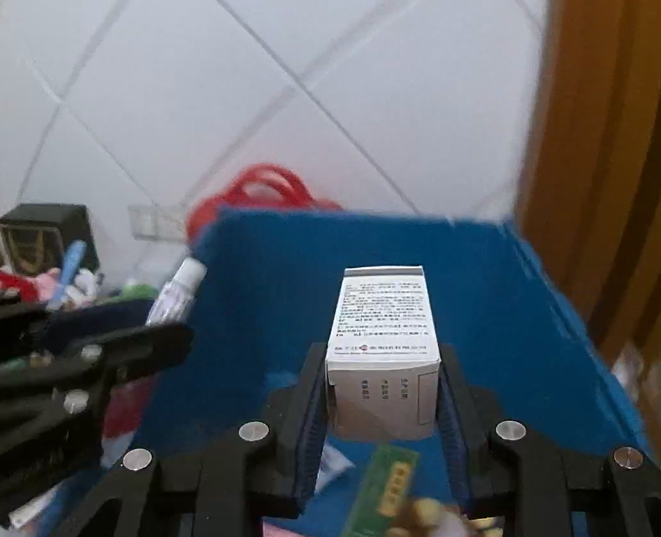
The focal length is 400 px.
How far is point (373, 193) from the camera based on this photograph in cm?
75.3

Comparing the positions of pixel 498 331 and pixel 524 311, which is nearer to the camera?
pixel 524 311

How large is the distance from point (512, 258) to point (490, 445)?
0.421m

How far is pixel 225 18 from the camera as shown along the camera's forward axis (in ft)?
1.993

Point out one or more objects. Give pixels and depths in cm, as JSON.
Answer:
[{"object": "green box", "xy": [381, 500], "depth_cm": 41.0}, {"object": "blue bin", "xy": [487, 275], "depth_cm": 52.8}]

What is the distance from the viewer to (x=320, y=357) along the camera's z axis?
10.9 cm

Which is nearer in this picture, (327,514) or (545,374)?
(545,374)

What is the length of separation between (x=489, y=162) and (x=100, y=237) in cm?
91.4

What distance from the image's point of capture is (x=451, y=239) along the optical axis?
516 mm

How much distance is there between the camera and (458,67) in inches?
23.94

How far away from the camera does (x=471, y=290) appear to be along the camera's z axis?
0.549 m

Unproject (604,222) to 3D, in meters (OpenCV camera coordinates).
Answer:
(0.473, -0.077, 0.568)

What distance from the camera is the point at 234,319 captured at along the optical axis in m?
0.513

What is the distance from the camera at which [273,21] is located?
1.984ft

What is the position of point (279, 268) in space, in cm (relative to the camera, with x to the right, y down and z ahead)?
(-7.1, 0.0, 55.1)

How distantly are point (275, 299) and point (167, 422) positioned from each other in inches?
11.20

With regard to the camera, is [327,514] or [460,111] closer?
[327,514]

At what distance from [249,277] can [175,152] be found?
37.7cm
